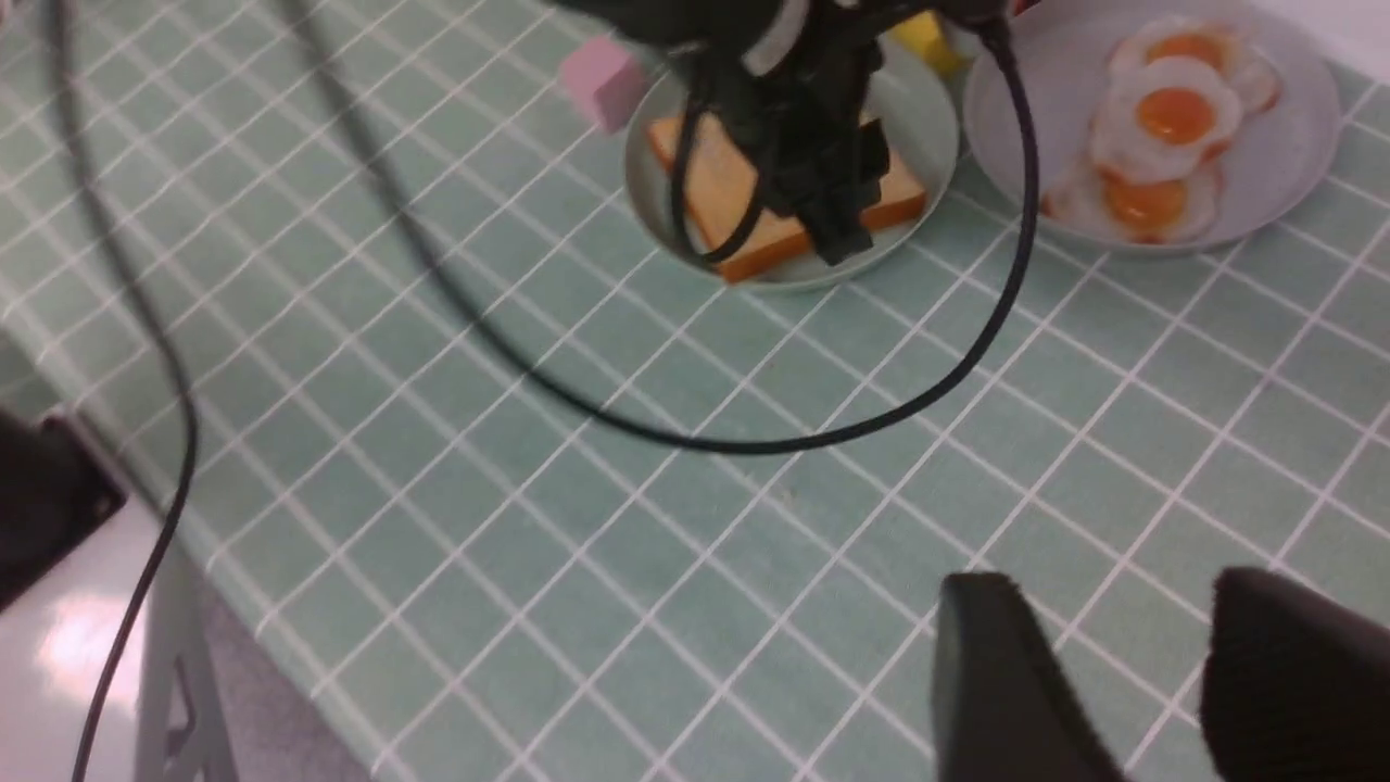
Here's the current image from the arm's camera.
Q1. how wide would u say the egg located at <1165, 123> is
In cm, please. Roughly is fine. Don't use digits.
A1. Eight centimetres

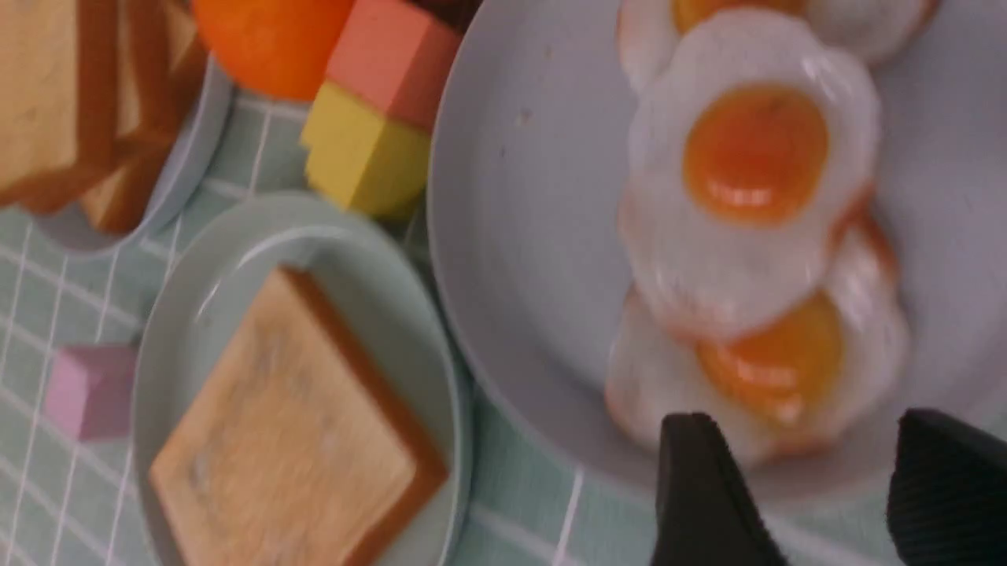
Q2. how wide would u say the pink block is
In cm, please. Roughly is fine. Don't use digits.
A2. Four centimetres

